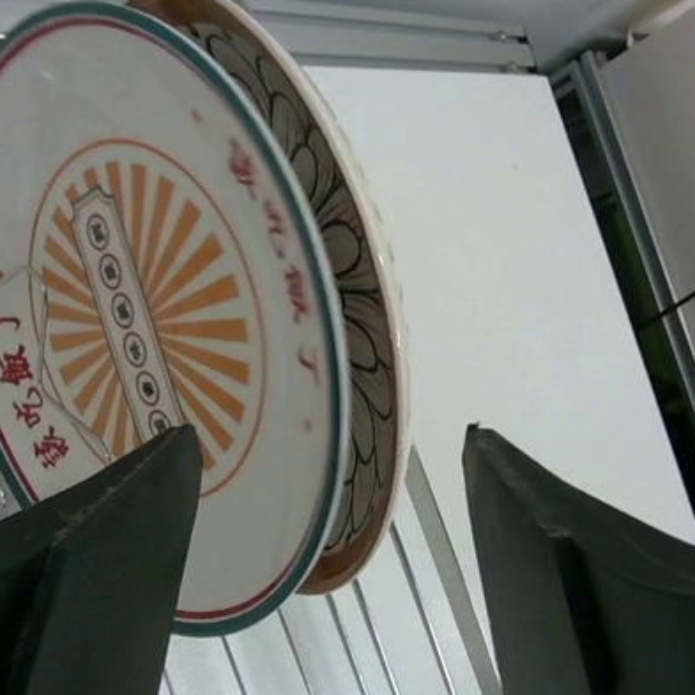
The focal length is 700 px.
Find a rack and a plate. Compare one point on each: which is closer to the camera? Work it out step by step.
Rack: at (342, 687), depth ≈ 35.8 cm
Plate: at (117, 174), depth ≈ 21.0 cm
Compare the depths: 21.0 < 35.8
Answer: plate
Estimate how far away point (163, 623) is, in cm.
12.1
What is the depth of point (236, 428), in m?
0.206
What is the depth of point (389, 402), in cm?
17.1
